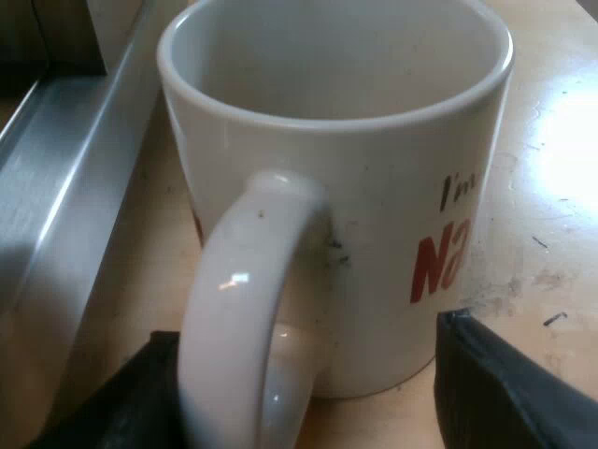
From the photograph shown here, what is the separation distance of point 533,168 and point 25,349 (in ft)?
0.68

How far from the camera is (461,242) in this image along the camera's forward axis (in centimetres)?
14.5

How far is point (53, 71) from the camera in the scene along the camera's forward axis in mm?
205

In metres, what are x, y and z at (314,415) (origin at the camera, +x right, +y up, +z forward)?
(0.002, -0.052, 0.164)

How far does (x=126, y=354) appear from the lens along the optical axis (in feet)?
0.59

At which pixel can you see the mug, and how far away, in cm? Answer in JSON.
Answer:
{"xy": [374, 234], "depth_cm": 12.2}

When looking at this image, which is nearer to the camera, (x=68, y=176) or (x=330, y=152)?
(x=330, y=152)

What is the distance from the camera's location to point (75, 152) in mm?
174

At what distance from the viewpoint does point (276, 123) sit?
10.6cm

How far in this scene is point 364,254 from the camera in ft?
0.41

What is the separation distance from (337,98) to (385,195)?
0.07 meters

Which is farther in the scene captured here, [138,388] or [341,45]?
[341,45]

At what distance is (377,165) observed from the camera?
11.0 centimetres

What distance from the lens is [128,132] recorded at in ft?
0.70

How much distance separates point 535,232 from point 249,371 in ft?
0.53

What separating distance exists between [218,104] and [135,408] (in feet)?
0.19

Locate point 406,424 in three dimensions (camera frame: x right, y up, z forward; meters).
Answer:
(0.028, -0.053, 0.162)

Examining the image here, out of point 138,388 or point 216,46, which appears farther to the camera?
point 216,46
